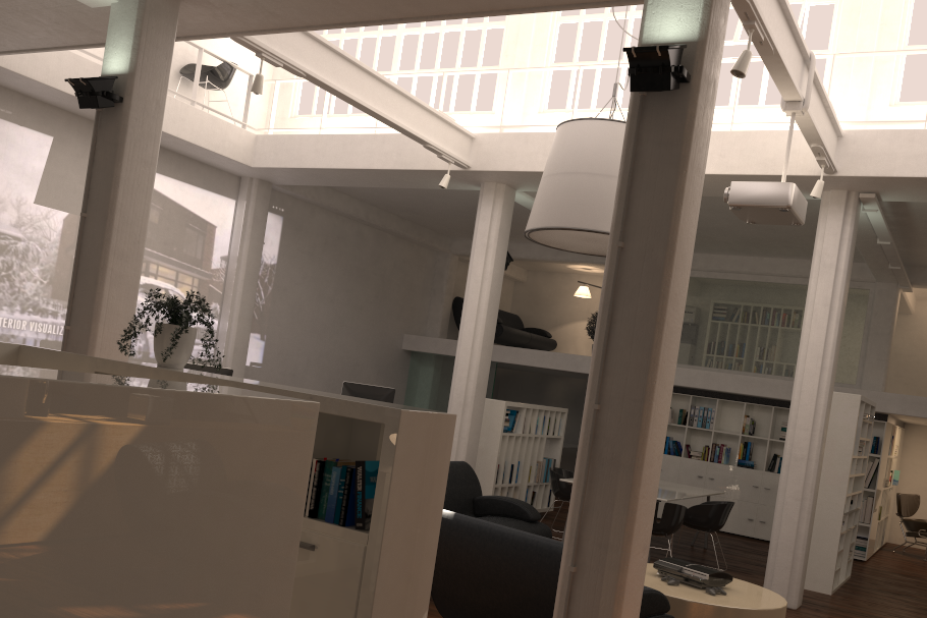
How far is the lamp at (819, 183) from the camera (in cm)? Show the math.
Edges: (823, 166), (814, 198)
Physical size: about 36.1 cm
Size in the image = sqrt((823 - 814)^2 + (198 - 166)^2) = 33 px
Focal length: about 900 px
Depth = focal length * physical size / size in the image = 900 * 36.1 / 33 = 984.5 cm
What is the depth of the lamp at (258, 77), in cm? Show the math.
Edges: (262, 59), (260, 94)
Physical size: about 35.5 cm
Size in the image = sqrt((262 - 260)^2 + (94 - 59)^2) = 35 px
Depth = focal length * physical size / size in the image = 900 * 35.5 / 35 = 912.9 cm
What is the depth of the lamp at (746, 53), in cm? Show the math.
Edges: (752, 27), (737, 77)
Physical size: about 38.4 cm
Size in the image = sqrt((752 - 737)^2 + (77 - 27)^2) = 52 px
Depth = focal length * physical size / size in the image = 900 * 38.4 / 52 = 664.6 cm
